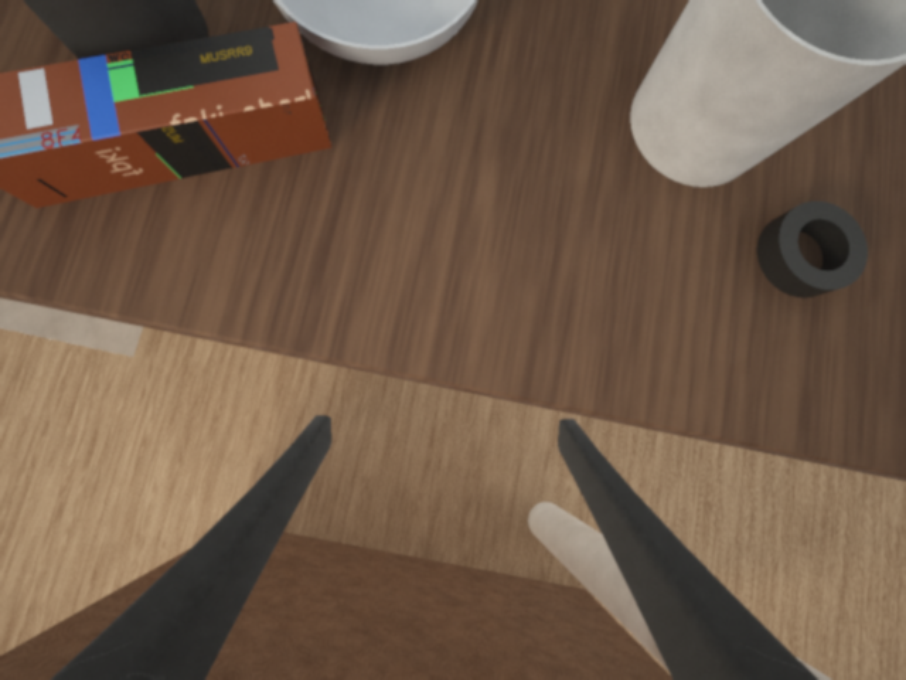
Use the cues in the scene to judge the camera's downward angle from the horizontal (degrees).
80
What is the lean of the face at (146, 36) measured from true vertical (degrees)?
0
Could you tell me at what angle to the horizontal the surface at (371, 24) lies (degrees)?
0
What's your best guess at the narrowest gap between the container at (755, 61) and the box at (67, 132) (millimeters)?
187
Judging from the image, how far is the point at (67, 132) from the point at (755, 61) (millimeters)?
319
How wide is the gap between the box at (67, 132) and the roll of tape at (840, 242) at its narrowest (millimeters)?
270
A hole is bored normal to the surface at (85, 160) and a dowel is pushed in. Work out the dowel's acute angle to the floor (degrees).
0
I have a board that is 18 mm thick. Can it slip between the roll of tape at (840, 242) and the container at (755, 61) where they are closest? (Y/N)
Y
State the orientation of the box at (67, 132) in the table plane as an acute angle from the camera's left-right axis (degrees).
15
